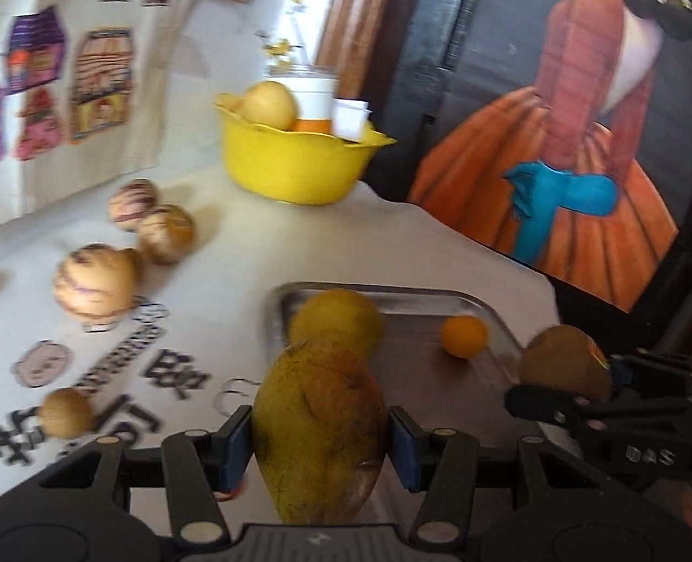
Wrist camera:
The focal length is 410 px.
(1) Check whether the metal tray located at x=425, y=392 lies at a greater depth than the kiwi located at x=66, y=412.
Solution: Yes.
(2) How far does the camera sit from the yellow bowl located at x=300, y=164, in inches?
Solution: Roughly 15.9 in.
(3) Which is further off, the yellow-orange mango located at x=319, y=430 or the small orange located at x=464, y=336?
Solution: The small orange.
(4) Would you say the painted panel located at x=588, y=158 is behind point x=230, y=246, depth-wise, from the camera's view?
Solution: Yes.
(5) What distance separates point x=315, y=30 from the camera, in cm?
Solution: Roughly 49.2 cm.
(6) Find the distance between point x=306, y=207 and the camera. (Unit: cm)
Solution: Roughly 46.5 cm.
